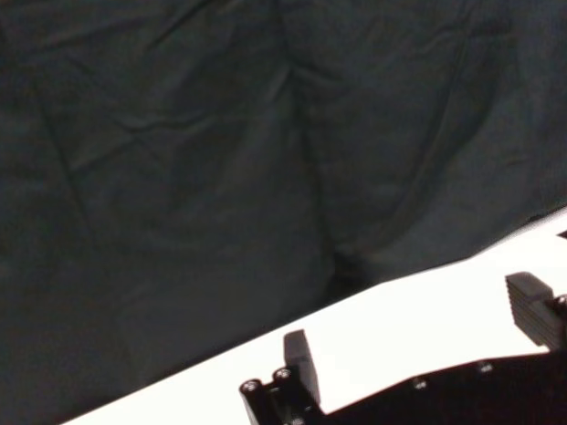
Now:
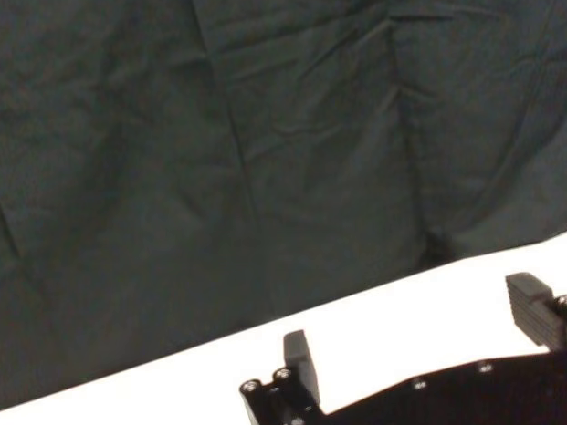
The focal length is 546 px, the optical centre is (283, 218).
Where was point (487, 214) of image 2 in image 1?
[405, 228]
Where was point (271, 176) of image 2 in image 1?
[116, 191]
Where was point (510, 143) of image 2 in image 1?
[430, 138]
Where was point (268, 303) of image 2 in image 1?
[126, 368]
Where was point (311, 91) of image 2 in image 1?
[169, 68]
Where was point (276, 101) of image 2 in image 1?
[114, 81]
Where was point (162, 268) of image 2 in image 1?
out of view
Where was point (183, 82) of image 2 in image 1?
out of view
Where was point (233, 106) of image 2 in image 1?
[45, 87]
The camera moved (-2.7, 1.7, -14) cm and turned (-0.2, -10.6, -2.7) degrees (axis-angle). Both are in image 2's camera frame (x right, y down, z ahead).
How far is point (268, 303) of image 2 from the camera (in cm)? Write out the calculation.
Match in image 1: (126, 368)
Lens distortion: small
Corrected for the turn = (126, 368) rotated by (0.2, 10.6, 2.7) degrees = (225, 356)
Shift in y = 356 − 303 = 53 px
Pixels from centre = 356 − 218 = 138 px
Depth = (focal length × move down − pixels from centre × move ahead) ÷ shift = (546 × 1.7 − 138 × (-14)) ÷ 53 = (928.2 − (-1932)) ÷ 53 = 2860.2 ÷ 53 = 54.0 cm
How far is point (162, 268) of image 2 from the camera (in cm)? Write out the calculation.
Match in image 1: out of view, so can't triangulate
Depth by eye ≈ 51.0 cm
